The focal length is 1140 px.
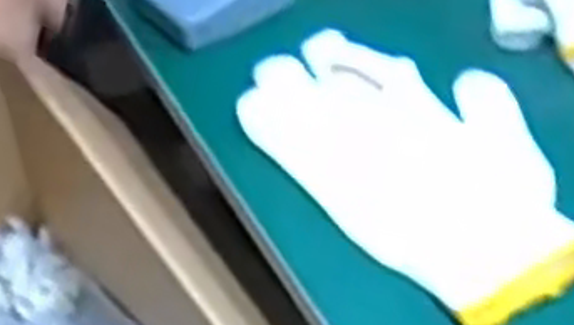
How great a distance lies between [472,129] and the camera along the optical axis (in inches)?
24.86

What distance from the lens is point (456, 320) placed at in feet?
1.753

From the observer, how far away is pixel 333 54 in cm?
66.9

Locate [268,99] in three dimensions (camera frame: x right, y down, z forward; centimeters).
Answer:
(-1.0, -3.6, 65.3)

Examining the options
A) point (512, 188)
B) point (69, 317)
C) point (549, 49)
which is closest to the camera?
point (512, 188)

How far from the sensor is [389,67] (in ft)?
2.148

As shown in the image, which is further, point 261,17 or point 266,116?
point 261,17

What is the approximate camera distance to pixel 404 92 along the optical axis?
0.646 meters

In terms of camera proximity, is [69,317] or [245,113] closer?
[245,113]

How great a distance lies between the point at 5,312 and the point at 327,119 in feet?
0.896

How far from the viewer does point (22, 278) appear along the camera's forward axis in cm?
77.1

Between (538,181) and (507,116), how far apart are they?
1.84 inches

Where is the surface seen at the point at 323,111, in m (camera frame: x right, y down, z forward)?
(0.021, -0.029, 0.647)

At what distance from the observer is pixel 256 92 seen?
2.156ft

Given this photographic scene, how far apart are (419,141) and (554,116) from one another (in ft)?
0.251

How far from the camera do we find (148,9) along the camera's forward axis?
2.341 feet

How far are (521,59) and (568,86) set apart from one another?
3.6cm

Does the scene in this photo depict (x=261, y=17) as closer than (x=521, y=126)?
No

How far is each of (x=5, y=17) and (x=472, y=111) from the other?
264 millimetres

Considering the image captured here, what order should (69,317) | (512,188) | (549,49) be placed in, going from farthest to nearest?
(69,317), (549,49), (512,188)

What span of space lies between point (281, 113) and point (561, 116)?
15.6cm

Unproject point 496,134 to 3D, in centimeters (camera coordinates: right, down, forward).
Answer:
(11.5, -1.5, 62.5)

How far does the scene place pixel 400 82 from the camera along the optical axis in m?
0.648
